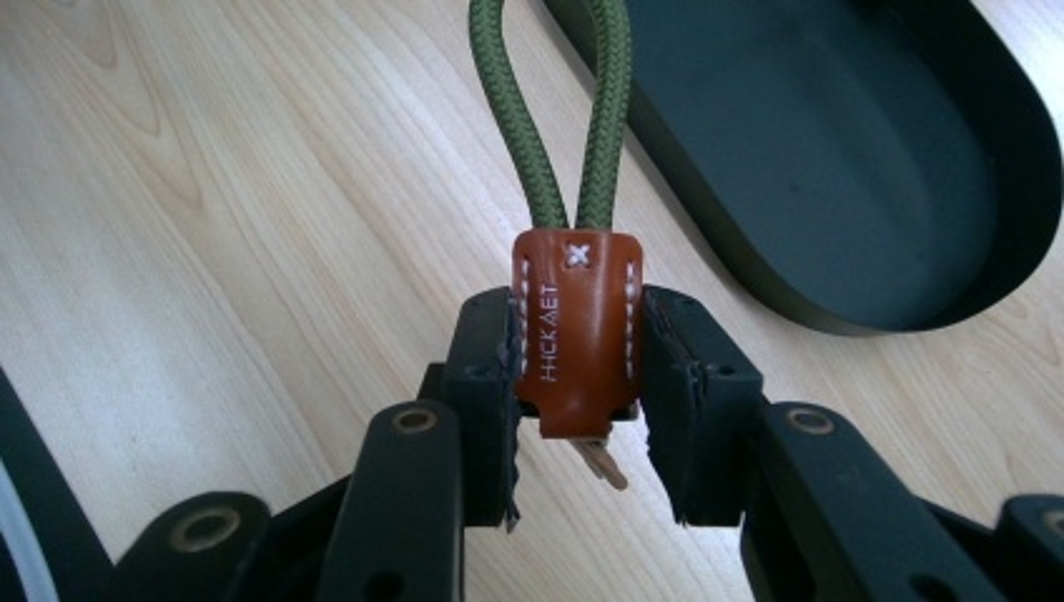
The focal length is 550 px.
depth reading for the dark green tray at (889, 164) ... 0.26m
